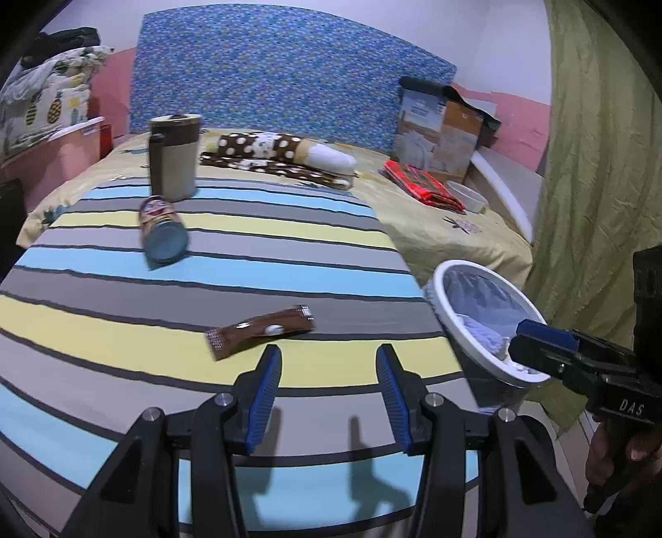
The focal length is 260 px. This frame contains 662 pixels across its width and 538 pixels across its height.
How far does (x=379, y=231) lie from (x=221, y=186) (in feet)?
0.948

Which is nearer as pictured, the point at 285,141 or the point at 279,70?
the point at 285,141

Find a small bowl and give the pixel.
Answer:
[468, 197]

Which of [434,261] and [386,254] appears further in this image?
[434,261]

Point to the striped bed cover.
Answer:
[124,344]

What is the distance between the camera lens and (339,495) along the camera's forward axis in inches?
4.60

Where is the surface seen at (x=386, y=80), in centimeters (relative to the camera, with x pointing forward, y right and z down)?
(111.4, 34.2, -120.3)

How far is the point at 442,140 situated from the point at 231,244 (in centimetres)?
120.7

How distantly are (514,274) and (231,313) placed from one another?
99.5 cm

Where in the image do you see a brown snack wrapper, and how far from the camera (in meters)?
(261, 331), 0.189 meters

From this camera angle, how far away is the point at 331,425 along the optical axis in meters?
0.156

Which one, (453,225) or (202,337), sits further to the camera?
(453,225)

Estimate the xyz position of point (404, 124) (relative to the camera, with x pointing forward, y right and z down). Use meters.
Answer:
(1.209, 0.441, -0.924)

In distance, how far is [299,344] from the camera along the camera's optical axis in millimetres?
203

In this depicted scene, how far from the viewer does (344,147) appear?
1.301 m

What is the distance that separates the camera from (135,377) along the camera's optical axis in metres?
0.137

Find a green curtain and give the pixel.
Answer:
[588, 166]

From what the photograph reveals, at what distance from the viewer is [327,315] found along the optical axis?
0.236m

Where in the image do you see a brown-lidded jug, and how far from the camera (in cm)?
(174, 159), 29.1 cm

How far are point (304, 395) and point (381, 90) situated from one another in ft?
5.274

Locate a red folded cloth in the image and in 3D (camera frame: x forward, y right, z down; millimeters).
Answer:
(422,184), at (911, 375, -399)

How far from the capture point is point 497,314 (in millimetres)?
394

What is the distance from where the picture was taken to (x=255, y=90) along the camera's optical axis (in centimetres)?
104.0
